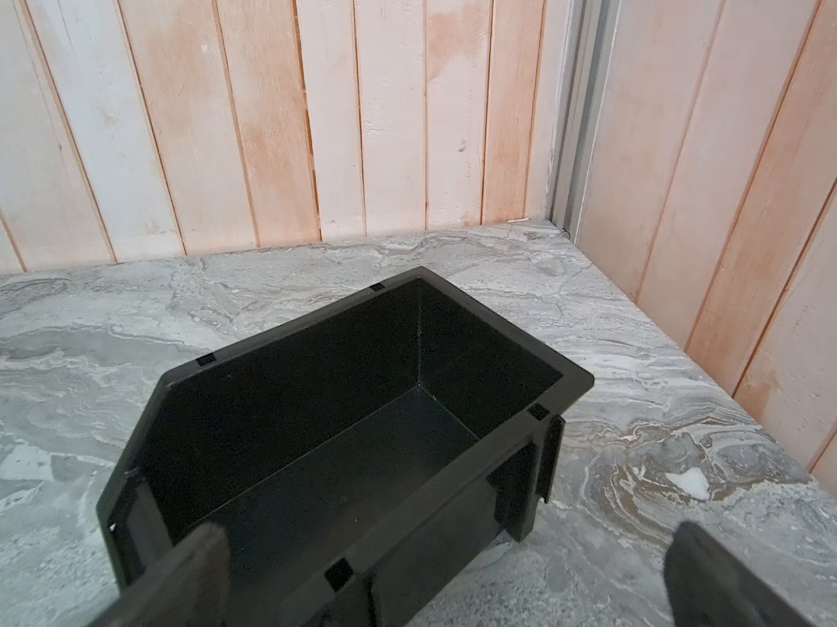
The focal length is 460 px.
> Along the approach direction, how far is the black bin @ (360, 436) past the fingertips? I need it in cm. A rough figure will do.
15 cm ahead.
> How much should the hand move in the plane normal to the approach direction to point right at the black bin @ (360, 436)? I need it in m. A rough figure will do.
You'd move 0.06 m left and 0.11 m down.
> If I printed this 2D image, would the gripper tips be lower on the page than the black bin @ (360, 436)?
Yes.
